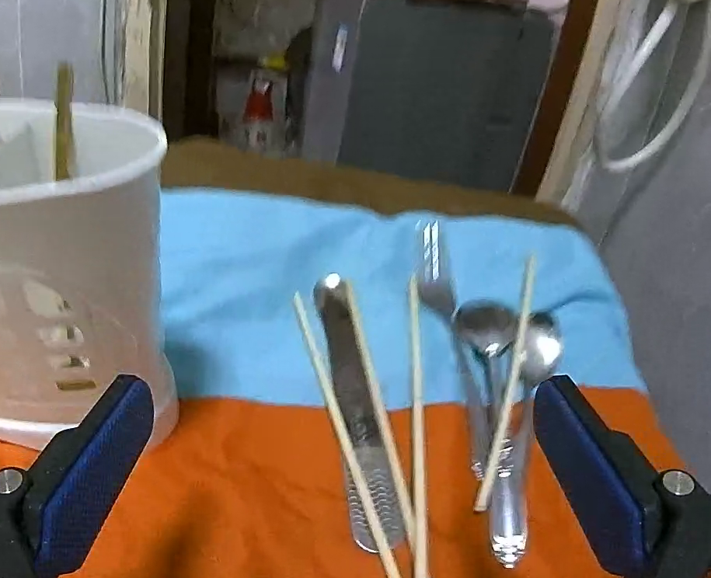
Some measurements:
The spot at (x=318, y=149) to the spot at (x=395, y=556), how far?
A) 115.8 cm B) 38.1 cm C) 55.2 cm D) 79.9 cm
A
Which of the spot at (x=318, y=149) and the spot at (x=249, y=561) is the camera farther from?
A) the spot at (x=249, y=561) B) the spot at (x=318, y=149)
B
I'm wondering how far the spot at (x=249, y=561) is from the spot at (x=472, y=55).
A) 106.0 cm B) 211.6 cm C) 53.1 cm
A
How much is the distance from the spot at (x=334, y=23) to the spot at (x=353, y=10)?
A) 20.4 cm B) 13.5 cm
B
Give me the range from the camera to the spot at (x=353, y=10).
A) 61.4 cm B) 42.1 cm C) 89.4 cm
C
Depth of the spot at (x=395, y=556) from the viewer?
A) 8.2 cm B) 35.0 cm C) 16.9 cm
C
Which of the spot at (x=472, y=55) and the spot at (x=271, y=183) is at the greater distance from the camera?
A) the spot at (x=271, y=183) B) the spot at (x=472, y=55)
B
What's the range from the camera to the spot at (x=334, y=23)?
A) 27.2 cm B) 14.1 cm C) 52.5 cm D) 101.4 cm
D
